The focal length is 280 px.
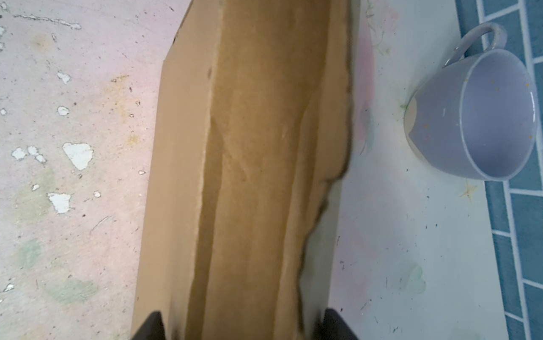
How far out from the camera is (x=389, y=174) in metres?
0.350

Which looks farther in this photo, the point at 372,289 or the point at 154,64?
the point at 372,289

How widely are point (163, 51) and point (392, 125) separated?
26.1 centimetres

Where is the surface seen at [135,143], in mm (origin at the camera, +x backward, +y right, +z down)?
(-220, -110, -20)

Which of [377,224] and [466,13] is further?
[466,13]

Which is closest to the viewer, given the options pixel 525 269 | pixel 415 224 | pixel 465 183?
pixel 415 224

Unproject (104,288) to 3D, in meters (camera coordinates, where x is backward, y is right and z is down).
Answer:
(-0.213, -0.132, 0.087)

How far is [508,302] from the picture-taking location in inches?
19.23

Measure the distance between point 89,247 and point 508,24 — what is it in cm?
51.8

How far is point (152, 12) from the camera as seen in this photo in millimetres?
223

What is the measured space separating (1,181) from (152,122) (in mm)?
111

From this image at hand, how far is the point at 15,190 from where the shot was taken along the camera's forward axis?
183mm

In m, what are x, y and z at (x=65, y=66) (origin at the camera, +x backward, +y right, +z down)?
(-0.195, -0.154, -0.072)

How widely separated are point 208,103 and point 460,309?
46.7 cm

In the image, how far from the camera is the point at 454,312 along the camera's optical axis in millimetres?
410

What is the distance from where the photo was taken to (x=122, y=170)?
21.6 cm

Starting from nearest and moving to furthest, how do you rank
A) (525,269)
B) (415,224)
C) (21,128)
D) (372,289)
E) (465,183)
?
(21,128) < (372,289) < (415,224) < (465,183) < (525,269)

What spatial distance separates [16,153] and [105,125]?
0.203 feet

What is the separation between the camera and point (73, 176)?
0.200 m

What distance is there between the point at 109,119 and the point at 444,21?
406 mm

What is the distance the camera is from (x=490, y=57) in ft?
1.004

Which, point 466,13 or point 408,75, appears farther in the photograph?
point 466,13

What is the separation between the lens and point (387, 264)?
35.3 centimetres
